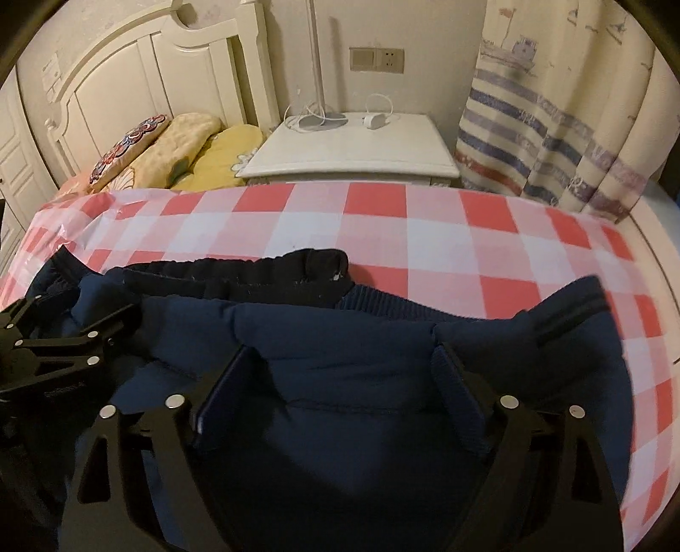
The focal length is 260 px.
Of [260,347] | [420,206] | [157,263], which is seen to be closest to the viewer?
[260,347]

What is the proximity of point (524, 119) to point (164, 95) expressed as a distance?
3.932ft

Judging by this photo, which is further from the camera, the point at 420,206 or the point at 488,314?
the point at 420,206

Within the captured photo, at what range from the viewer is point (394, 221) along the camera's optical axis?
0.722 feet

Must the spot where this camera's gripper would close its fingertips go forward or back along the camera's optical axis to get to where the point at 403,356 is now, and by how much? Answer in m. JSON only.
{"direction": "back", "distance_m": 0.022}

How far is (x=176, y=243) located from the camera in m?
0.226

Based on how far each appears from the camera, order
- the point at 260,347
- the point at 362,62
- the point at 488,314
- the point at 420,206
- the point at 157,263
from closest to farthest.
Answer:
the point at 260,347, the point at 488,314, the point at 157,263, the point at 420,206, the point at 362,62

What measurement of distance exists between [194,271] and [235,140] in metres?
0.716

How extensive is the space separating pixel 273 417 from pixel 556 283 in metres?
0.237

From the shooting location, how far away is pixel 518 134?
0.444 metres

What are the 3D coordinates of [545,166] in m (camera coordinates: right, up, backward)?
(0.406, 0.229, -0.367)

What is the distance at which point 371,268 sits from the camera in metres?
0.192

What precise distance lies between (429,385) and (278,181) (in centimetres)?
59.4

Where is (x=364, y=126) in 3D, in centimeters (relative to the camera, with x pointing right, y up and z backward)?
(6.8, 46.0, -68.1)

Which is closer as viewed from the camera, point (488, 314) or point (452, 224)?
point (488, 314)

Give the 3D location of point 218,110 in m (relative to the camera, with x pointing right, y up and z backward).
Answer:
(-0.457, 0.633, -0.739)

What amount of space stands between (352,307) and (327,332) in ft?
0.080

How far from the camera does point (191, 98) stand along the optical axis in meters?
0.686

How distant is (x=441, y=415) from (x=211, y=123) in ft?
3.328

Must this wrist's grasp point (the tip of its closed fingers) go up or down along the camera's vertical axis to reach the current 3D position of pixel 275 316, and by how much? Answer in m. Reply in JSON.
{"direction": "up", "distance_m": 0.021}

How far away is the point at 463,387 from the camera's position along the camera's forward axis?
3.03 inches

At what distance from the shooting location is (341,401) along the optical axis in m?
0.109

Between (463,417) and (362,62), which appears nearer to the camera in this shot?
(463,417)

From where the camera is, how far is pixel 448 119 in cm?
74.9

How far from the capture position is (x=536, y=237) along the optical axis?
0.669ft

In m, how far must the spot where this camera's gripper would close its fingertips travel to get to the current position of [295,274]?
0.061

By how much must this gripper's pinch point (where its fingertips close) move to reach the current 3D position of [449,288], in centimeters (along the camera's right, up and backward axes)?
(7.7, 3.1, -4.9)
